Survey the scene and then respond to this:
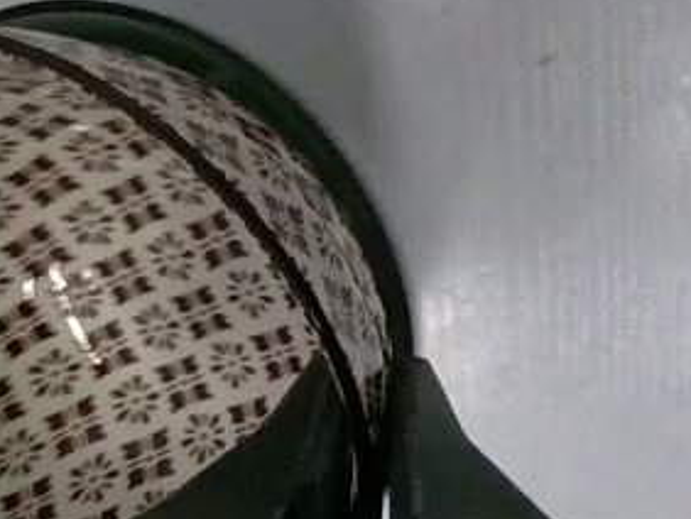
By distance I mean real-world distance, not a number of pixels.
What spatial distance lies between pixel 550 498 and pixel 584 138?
89 mm

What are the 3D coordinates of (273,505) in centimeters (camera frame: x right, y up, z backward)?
(-0.6, -2.2, -8.7)

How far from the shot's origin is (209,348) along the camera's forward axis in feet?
0.621

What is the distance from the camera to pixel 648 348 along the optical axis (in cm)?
21.7

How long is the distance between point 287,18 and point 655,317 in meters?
0.105

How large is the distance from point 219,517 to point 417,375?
5.2cm

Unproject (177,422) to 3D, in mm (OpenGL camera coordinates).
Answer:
(-32, -32, -190)

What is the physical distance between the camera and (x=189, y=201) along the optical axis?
7.16 inches

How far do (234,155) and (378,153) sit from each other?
0.276 feet

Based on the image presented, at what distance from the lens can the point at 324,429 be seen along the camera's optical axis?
110 mm

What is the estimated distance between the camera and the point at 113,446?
19.0cm

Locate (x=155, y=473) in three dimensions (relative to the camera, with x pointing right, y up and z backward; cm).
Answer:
(-3.6, -4.1, -18.8)

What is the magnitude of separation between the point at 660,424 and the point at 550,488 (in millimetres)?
31

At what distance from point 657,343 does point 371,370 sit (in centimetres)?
10.9

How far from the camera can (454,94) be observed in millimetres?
206

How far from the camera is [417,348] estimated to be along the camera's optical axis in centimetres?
22.6

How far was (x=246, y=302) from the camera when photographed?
7.26 inches

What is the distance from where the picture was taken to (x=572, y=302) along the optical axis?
0.216 meters
